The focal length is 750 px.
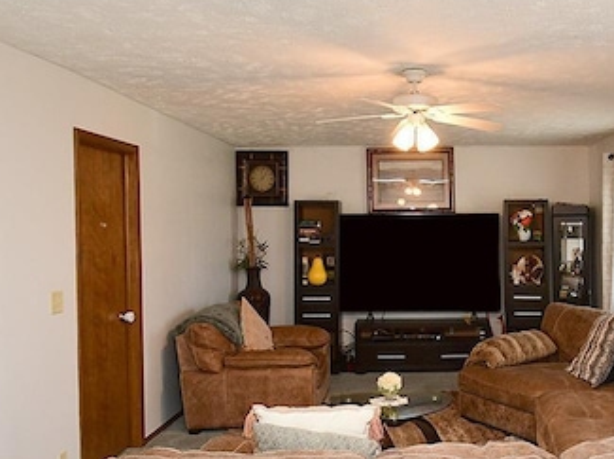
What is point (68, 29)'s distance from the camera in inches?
144

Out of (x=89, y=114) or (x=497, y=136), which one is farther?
(x=497, y=136)

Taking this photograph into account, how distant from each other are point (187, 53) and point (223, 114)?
6.36 feet

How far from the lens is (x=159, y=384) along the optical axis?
581 cm

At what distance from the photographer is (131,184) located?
5.48 meters

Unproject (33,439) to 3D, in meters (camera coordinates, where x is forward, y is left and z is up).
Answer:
(4.01, 1.38, -1.08)

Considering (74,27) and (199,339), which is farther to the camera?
(199,339)

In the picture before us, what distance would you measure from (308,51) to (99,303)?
87.1 inches

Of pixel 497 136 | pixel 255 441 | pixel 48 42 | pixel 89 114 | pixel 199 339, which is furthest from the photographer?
pixel 497 136

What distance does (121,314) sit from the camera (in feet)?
17.5

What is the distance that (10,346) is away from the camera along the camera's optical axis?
12.6 ft

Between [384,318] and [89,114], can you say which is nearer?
[89,114]

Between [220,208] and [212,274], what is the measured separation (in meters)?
0.71

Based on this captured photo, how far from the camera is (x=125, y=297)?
212 inches

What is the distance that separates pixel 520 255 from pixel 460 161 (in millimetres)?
1220

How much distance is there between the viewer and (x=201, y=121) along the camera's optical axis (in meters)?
6.43

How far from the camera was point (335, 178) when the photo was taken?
8173mm

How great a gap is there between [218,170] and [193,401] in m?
2.66

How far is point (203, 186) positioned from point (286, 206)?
140 centimetres

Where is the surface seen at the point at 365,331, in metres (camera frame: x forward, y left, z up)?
(7.80, -0.61, -1.07)

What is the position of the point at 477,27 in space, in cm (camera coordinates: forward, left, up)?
(337, -76, 90)

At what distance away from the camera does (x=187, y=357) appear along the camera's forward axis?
5777 mm

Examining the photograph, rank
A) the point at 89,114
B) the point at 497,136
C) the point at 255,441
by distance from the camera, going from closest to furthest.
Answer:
the point at 255,441 → the point at 89,114 → the point at 497,136
